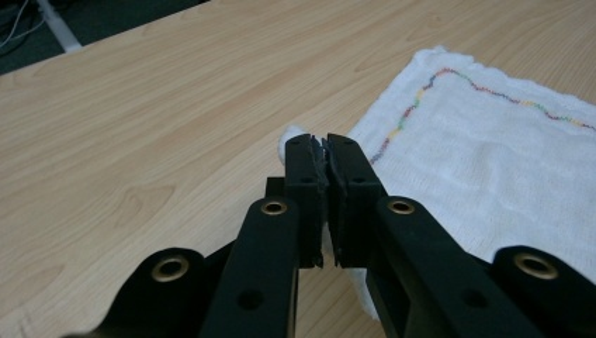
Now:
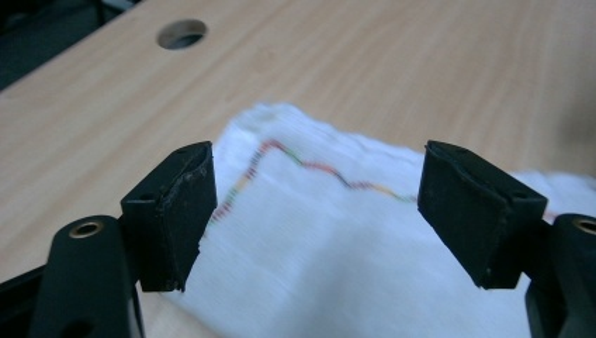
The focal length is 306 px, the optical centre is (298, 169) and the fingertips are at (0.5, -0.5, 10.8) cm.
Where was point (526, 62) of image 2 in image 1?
out of view
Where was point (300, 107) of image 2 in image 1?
[470, 55]
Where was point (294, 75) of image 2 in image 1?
[461, 34]
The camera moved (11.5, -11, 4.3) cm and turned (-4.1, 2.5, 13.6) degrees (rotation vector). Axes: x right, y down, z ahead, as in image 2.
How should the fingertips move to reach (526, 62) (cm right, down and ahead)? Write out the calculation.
Same point in image 1: out of view, so can't triangulate
Depth ~ 24.4 cm
Right of the camera ~ 18.4 cm
Down from the camera ~ -8.6 cm
From the fingertips = (right, down, depth) - fingertips = (18.4, -8.6, 24.4) - (0.5, -0.5, 10.8) = (17.9, -8.1, 13.6) cm
Would the fingertips close on that exact spot? no
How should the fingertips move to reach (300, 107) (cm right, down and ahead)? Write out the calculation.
Same point in image 1: (470, 55)
Lens distortion: small
With the camera's turn undone = (470, 55) rotated by (4.1, -2.5, -13.6) degrees = (424, -4)
Parallax in x = 424 - 300 = 124 px
Pixels from centre = 424 - 298 = 126 px
Depth = (focal length * move right - pixels from centre * move ahead) / parallax = (306 * 11.5 - 126 * 4.3) / 124 = (3519 - 541.8) / 124 = 2977.2 / 124 = 24.0 cm
Right of the camera = (x - centre x) * depth / focal length = (300 - 298) * 24.0 / 306 = 0.2 cm
Down from the camera = (y - centre y) * depth / focal length = (107 - 169) * 24.0 / 306 = -4.9 cm
From the fingertips = (right, down, depth) - fingertips = (0.2, -4.9, 24.0) - (0.5, -0.5, 10.8) = (-0.3, -4.4, 13.2) cm
Would the fingertips close on that exact spot? no
